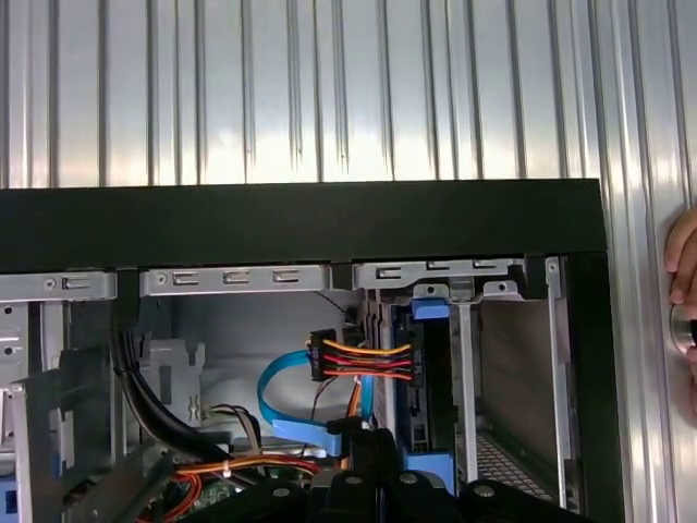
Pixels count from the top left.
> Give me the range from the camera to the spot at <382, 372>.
8.1 inches
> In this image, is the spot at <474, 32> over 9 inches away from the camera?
Yes
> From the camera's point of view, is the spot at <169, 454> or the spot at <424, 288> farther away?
The spot at <169, 454>
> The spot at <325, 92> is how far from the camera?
14.8 inches
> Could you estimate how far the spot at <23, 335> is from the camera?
7.5 inches
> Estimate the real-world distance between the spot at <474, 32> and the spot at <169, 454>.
17.2 inches
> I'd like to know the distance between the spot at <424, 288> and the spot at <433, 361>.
1.5 inches
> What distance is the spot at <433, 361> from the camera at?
8.4 inches
